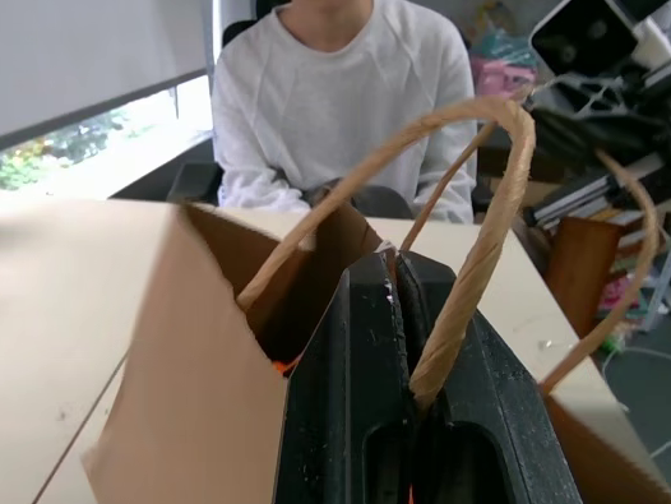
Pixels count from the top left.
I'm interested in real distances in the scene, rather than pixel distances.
Question: What's the straight distance from the point at x=334, y=132 over to the point at x=299, y=96?
Answer: Approximately 85 millimeters

Question: Estimate the distance between the camera and the white sweatshirt @ x=339, y=98.
Answer: Approximately 836 millimeters

Question: Between the point at x=96, y=379 and the white sweatshirt @ x=339, y=98, what's the distance?
Answer: Approximately 604 millimeters

